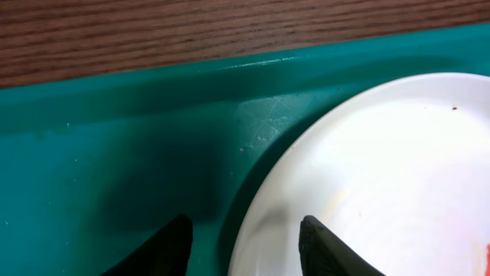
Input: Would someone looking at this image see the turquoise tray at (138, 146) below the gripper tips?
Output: No.
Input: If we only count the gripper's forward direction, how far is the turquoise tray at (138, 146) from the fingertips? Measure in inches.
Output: 1.2in.
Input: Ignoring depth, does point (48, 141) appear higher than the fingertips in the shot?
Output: Yes.
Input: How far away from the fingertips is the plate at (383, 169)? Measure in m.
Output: Around 0.072m, I'd say.
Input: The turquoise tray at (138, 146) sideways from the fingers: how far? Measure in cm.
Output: 4.9cm to the left, roughly.
